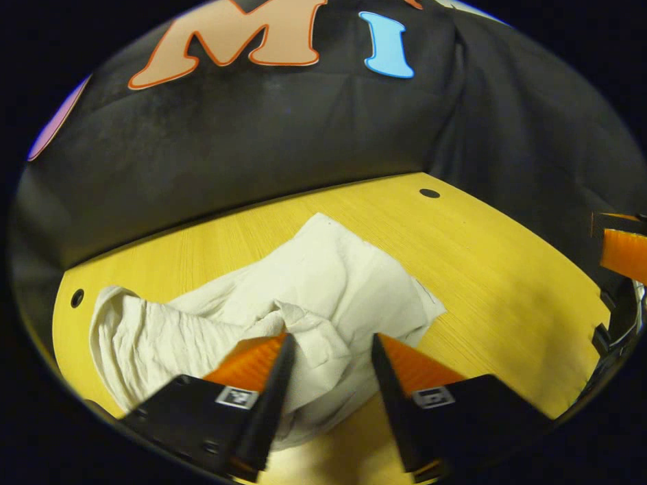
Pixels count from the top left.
The surface at <244, 155> is how far from the surface at <282, 160>?
1) 1.6 inches 2) 3.0 inches
Answer:
2)
whats closer to the camera the surface at <219, 134> or the surface at <244, 155>
1) the surface at <219, 134> 2) the surface at <244, 155>
Answer:
1)
How far is the surface at <271, 128> located from the surface at <219, 134>?
1) 3.6 inches 2) 1.9 inches
Answer:
1)
If you stretched a string from the surface at <336, 186> straight to the surface at <351, 159>, how long would it be?
1) 1.9 inches 2) 3.1 inches
Answer:
2)
